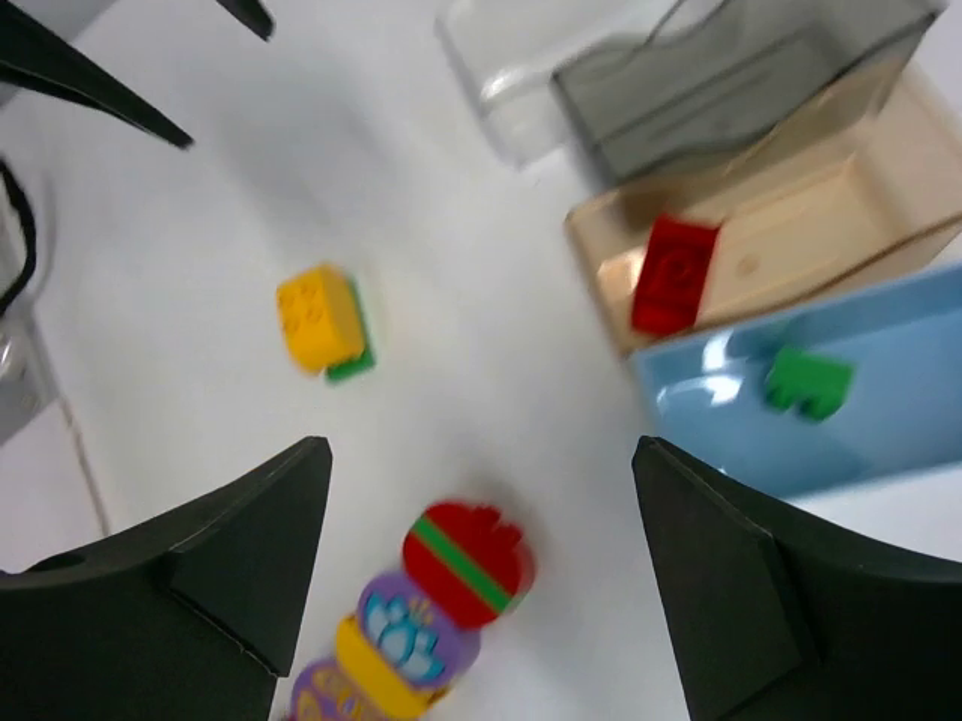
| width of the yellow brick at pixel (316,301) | 4.6 cm. |
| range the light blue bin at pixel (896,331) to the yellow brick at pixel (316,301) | 30.4 cm. |
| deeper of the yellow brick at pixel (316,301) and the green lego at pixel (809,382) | The yellow brick. |
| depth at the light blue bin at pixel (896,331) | 28.3 cm. |
